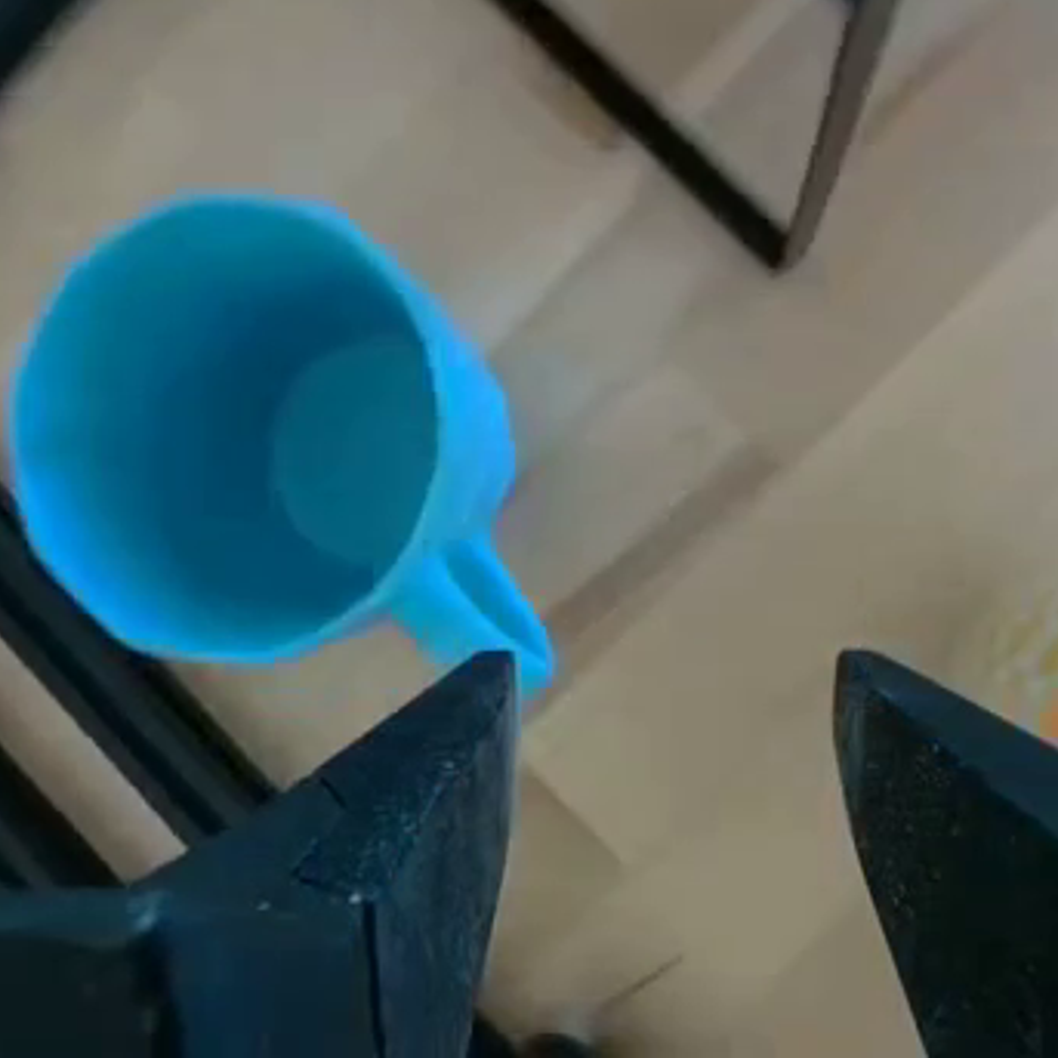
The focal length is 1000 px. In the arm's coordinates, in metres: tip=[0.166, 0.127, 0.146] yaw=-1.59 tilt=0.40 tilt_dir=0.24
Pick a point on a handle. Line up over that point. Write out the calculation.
Handle: at (464, 612)
Spot straight below the gripper: (683, 609)
Error right in the image: about -0.040 m
Error up in the image: about 0.003 m
Image right, in the arm's axes = (cos(yaw), sin(yaw)) = (cos(-1.59), sin(-1.59)) = (-0.019, -1.000)
Image up, in the arm's axes = (-sin(yaw), cos(yaw)) = (1.000, -0.019)
Move = error right * image right + error up * image up = -0.040 * (-0.019, -1.000) + 0.003 * (1.000, -0.019) = (0.004, 0.040) m
Goal = tip + move = (0.166, 0.127) + (0.004, 0.040) = (0.170, 0.167) m
Length of the move = sqrt(0.004^2 + 0.040^2) = 0.040 m
Lined up before the move (within 0.02 m)? 0.040 >= 0.02, so no
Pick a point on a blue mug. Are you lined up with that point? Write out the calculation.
Blue mug: at (266, 454)
Spot straight below the gripper: (683, 609)
Error right in the image: about -0.112 m
Error up in the image: about 0.041 m
Image right, in the arm's axes = (cos(yaw), sin(yaw)) = (cos(-1.59), sin(-1.59)) = (-0.019, -1.000)
Image up, in the arm's axes = (-sin(yaw), cos(yaw)) = (1.000, -0.019)
Move = error right * image right + error up * image up = -0.112 * (-0.019, -1.000) + 0.041 * (1.000, -0.019) = (0.043, 0.111) m
Goal = tip + move = (0.166, 0.127) + (0.043, 0.111) = (0.209, 0.238) m
Length of the move = sqrt(0.043^2 + 0.111^2) = 0.119 m
Lined up (within 0.02 m)? 0.119 >= 0.02, so no
